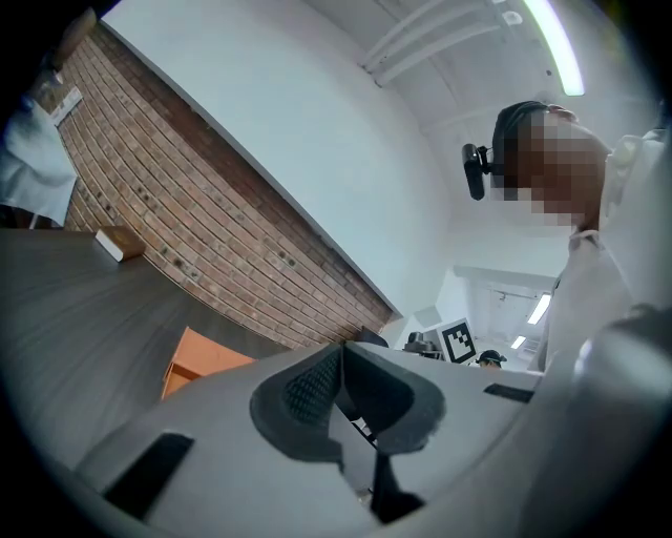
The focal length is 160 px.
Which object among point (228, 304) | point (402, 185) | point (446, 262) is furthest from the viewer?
point (446, 262)

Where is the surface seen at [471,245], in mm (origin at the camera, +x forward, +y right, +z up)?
(1379, 1420, 227)

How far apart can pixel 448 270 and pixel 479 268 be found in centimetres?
30.7

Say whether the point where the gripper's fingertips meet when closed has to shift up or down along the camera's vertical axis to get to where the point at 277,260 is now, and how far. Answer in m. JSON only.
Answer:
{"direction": "up", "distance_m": 0.090}

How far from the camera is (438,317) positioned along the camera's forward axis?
4.323ft

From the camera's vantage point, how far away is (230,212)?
0.663 metres

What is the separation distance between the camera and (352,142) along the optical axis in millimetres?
823

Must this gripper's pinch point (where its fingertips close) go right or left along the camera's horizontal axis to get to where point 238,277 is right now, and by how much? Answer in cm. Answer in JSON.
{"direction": "left", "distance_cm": 50.5}

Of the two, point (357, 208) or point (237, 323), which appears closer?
point (237, 323)

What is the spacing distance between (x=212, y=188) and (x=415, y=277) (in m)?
1.552

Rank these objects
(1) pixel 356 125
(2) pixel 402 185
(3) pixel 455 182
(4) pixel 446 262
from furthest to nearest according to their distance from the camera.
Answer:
1. (3) pixel 455 182
2. (4) pixel 446 262
3. (2) pixel 402 185
4. (1) pixel 356 125

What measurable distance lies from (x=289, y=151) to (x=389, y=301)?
115.4 cm

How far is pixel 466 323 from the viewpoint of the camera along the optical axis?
19.0cm

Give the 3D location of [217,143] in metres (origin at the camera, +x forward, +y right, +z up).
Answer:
(0.558, -0.598, 0.617)

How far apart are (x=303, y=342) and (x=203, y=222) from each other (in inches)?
35.04

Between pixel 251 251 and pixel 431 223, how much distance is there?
155.0 centimetres

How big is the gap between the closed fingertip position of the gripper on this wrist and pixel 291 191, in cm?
73.9

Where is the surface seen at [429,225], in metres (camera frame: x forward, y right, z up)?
(1.398, 0.900, 0.405)

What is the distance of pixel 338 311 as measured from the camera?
1.092m

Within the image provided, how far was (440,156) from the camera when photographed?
138.2 centimetres

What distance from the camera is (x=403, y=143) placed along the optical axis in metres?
1.088

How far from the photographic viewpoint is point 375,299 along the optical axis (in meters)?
1.281

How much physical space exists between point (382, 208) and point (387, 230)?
0.157 meters

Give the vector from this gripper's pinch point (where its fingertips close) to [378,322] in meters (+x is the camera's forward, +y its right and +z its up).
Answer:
(1.234, 0.355, -0.438)

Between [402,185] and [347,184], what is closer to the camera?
[347,184]

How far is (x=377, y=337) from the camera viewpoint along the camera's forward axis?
1.171 meters
